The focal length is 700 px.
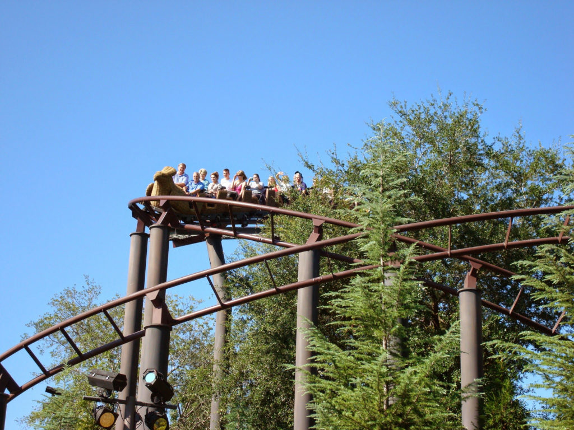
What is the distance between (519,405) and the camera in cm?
1259

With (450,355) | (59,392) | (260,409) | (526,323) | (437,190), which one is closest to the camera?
(450,355)

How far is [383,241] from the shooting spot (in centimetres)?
798

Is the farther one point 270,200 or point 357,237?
point 270,200

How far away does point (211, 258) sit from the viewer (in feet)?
53.8

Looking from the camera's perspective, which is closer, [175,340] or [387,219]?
[387,219]

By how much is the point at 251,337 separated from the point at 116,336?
715 cm

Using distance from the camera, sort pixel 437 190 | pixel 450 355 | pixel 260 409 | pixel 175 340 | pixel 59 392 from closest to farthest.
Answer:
pixel 450 355
pixel 59 392
pixel 260 409
pixel 437 190
pixel 175 340

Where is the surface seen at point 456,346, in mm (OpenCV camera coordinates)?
(1845, 1441, 7695)

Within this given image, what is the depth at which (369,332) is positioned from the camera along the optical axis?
7.75 meters

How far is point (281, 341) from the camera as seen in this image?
51.4ft

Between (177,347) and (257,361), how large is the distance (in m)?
7.10

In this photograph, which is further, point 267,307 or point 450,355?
point 267,307

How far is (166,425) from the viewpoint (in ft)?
30.6

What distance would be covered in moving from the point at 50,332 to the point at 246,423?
17.3 feet

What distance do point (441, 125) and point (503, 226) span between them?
331 centimetres

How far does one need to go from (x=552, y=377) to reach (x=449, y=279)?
35.7ft

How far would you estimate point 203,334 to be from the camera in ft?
74.5

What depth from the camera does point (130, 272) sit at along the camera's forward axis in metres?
13.5

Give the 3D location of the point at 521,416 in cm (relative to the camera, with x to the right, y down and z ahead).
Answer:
(394, 339, 1184)

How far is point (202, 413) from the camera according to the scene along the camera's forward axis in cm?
1970

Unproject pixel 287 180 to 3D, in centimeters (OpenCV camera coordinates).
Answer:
(2, -89, 1791)

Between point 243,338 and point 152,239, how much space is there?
4.34 metres
